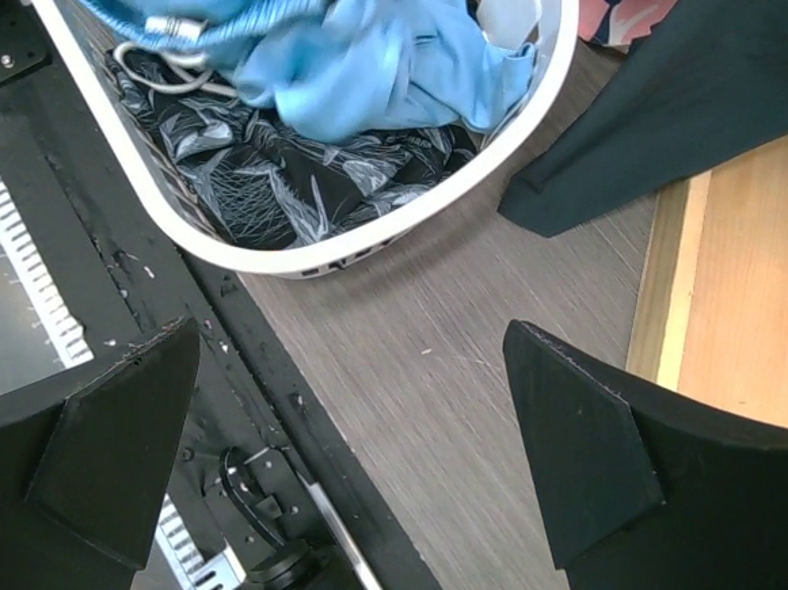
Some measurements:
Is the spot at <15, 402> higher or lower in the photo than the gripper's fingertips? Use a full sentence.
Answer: The spot at <15, 402> is lower in the photo.
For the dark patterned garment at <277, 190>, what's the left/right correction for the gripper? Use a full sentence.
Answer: To line the gripper up with the dark patterned garment at <277, 190>, it needs to move 5.2 cm left.
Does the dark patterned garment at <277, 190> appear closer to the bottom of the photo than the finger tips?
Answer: No.
